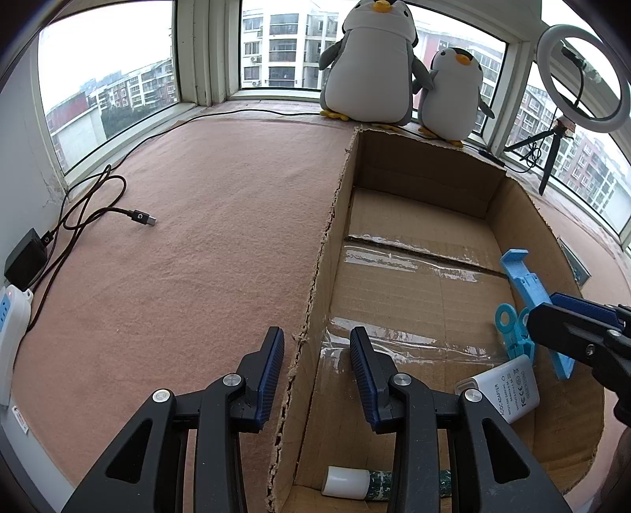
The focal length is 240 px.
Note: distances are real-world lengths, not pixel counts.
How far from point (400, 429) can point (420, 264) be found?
0.13 meters

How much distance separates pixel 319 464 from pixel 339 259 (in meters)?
0.13

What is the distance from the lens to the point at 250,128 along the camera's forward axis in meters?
0.34

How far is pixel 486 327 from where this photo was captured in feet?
0.45

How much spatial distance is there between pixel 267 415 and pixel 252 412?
1.1 cm

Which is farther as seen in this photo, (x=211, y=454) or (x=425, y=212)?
(x=425, y=212)

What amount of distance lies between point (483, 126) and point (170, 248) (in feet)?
2.23

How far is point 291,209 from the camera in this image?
0.20 meters

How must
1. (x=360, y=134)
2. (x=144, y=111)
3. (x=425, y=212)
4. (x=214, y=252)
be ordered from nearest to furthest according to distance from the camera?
(x=214, y=252), (x=360, y=134), (x=425, y=212), (x=144, y=111)

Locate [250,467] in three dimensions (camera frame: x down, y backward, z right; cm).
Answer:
(9.7, -8.5, -3.2)

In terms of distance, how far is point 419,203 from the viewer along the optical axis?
0.22 m

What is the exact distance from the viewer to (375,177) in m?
0.22

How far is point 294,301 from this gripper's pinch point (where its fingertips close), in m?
0.03

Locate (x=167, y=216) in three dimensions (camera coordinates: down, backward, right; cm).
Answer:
(-4.8, -19.1, -13.9)

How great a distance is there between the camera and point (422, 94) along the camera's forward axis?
0.36 m

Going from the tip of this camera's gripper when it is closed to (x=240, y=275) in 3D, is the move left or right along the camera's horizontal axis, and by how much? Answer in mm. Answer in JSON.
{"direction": "left", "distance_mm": 51}

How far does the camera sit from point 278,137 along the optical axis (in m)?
0.31

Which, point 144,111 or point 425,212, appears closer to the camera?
point 425,212

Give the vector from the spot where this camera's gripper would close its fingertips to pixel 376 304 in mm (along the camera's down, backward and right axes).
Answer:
(-13, -17, 38)

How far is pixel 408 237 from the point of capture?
0.19 metres

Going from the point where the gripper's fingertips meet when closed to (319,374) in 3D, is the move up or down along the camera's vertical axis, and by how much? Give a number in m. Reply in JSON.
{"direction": "down", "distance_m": 0.020}

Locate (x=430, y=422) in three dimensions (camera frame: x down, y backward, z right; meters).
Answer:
(0.045, -0.055, 0.033)

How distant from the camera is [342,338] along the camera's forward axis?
132mm

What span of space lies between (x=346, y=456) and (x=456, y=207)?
0.24 metres

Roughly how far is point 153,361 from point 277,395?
0.08 m

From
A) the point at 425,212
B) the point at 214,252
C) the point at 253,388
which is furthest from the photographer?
the point at 425,212
